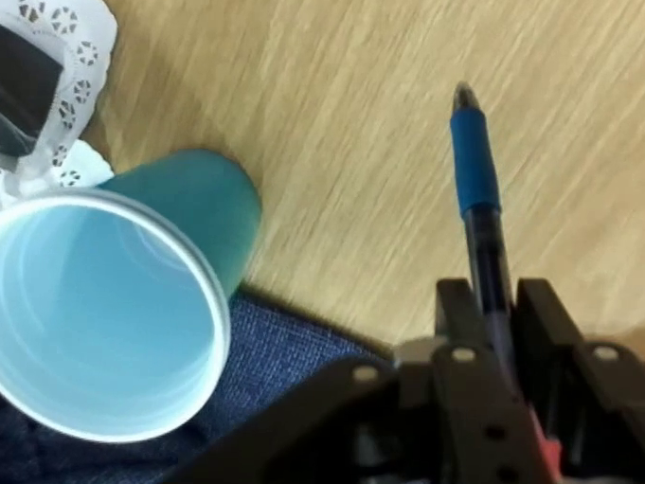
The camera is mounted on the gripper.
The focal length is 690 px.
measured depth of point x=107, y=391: 10.6 in
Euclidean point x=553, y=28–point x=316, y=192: 5.3 in
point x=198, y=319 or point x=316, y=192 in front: point x=198, y=319
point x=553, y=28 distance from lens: 12.1 in
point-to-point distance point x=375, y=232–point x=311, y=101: 2.9 in
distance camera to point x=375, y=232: 14.1 in
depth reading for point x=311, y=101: 13.2 in
